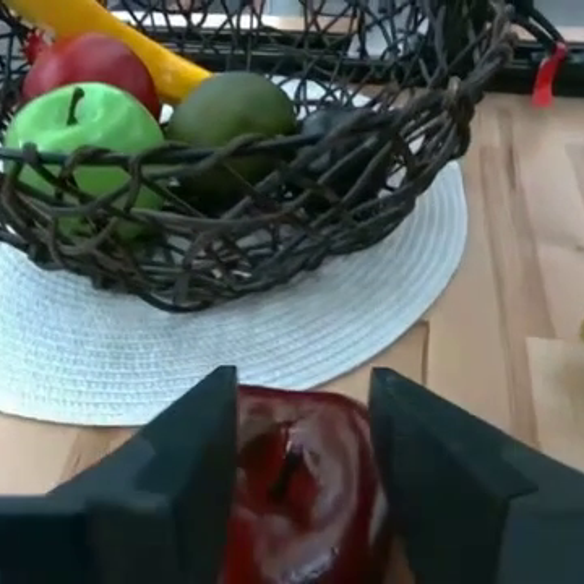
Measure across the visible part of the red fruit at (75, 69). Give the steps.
Real size ≈ 6.7 cm
Opposite edges: (33, 64), (151, 79)
Apparent size = √((151 − 33)² + (79 − 64)²) = 119 px
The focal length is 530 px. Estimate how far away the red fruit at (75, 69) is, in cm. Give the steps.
Depth = focal length × real size ÷ apparent size = 530 × 6.7 ÷ 119 = 29.8 cm
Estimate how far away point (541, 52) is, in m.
0.421
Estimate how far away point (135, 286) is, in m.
0.235
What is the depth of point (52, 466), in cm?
20.4
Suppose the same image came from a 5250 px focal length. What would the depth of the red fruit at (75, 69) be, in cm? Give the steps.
Depth = focal length × real size ÷ apparent size = 5250 × 6.7 ÷ 119 = 295.6 cm
